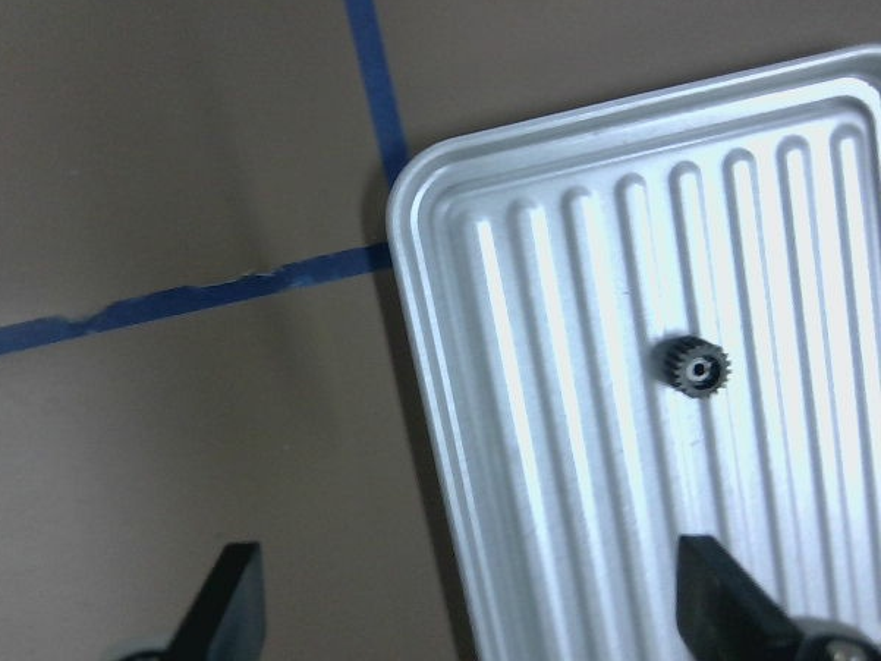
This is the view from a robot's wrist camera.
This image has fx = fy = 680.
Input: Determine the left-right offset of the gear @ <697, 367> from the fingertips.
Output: right: 9.4 centimeters
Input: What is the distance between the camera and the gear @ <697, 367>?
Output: approximately 25.7 centimeters
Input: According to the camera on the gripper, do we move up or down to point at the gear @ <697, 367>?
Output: up
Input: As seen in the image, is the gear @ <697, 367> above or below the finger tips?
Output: above
